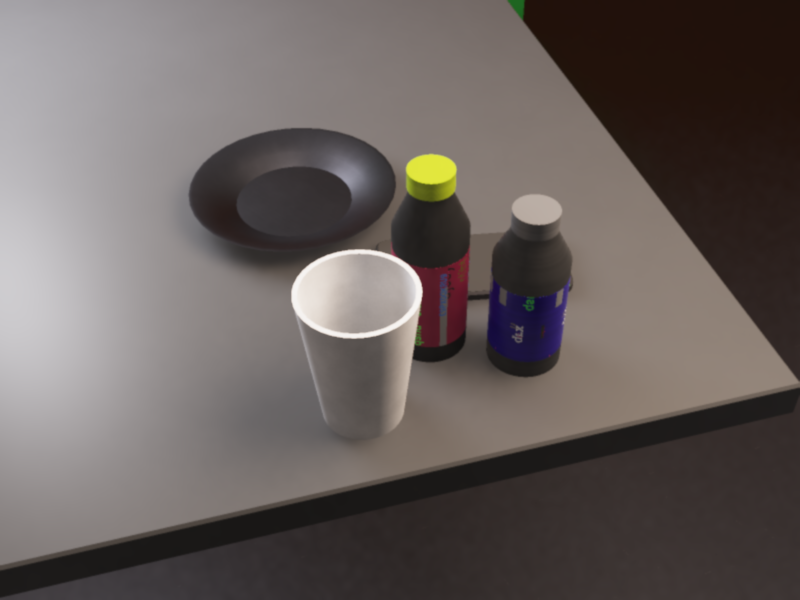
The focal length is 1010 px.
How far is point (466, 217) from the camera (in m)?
0.631
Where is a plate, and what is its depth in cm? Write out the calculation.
Pixel: (292, 189)
Opposite edges: (189, 196), (395, 183)
Size in pixels = sqrt((395 - 189)^2 + (196 - 183)^2) = 206 px
True size: about 16.3 cm
Depth = focal length * true size / size in pixels = 1010 * 16.3 / 206 = 79.9 cm
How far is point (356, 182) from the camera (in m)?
0.825
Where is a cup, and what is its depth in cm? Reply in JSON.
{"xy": [365, 361], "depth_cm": 57.5}
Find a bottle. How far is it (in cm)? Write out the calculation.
Pixel: (529, 289)
Opposite edges: (490, 282), (568, 288)
Size in pixels = sqrt((568 - 490)^2 + (288 - 282)^2) = 78 px
True size: about 4.9 cm
Depth = focal length * true size / size in pixels = 1010 * 4.9 / 78 = 63.4 cm
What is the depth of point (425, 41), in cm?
101.0
